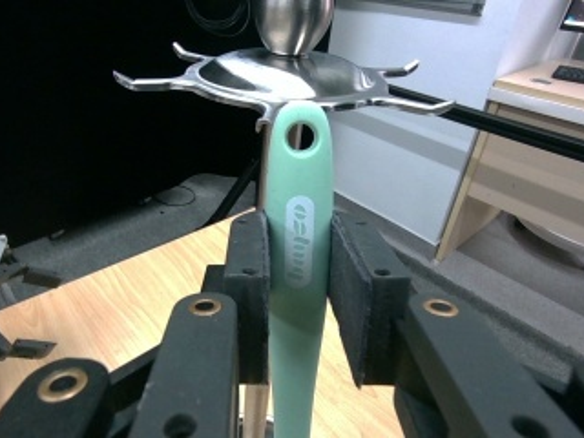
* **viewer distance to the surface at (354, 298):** 0.08 m.
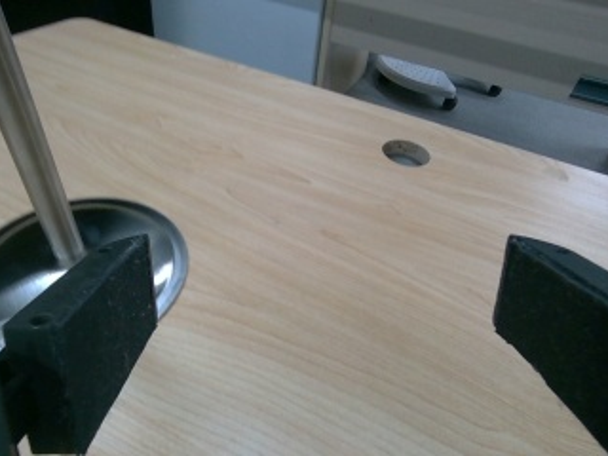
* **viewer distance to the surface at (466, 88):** 2.11 m.
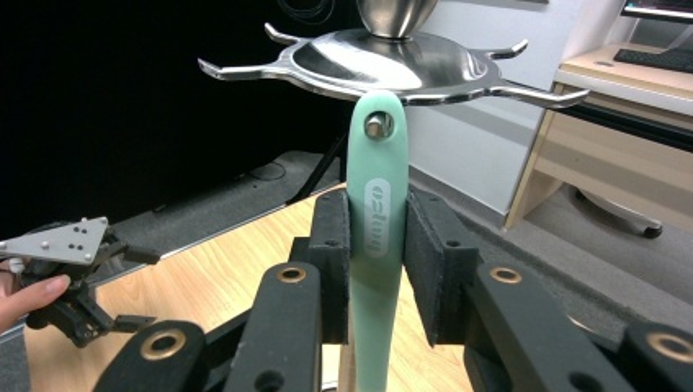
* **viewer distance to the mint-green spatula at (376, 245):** 0.11 m.
